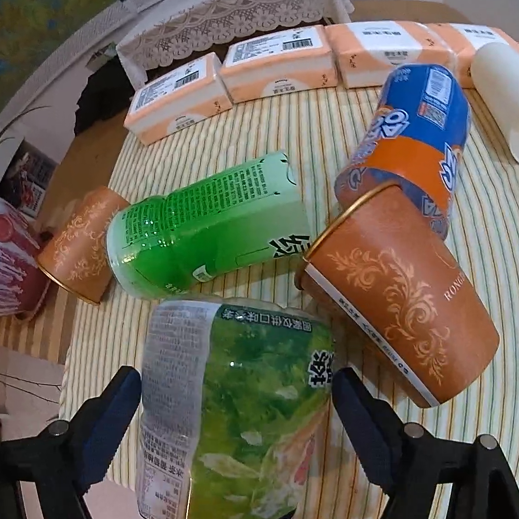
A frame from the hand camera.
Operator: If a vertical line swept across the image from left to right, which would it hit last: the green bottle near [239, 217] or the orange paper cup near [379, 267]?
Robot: The orange paper cup.
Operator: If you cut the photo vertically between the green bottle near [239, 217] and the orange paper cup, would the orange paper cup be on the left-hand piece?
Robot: No.
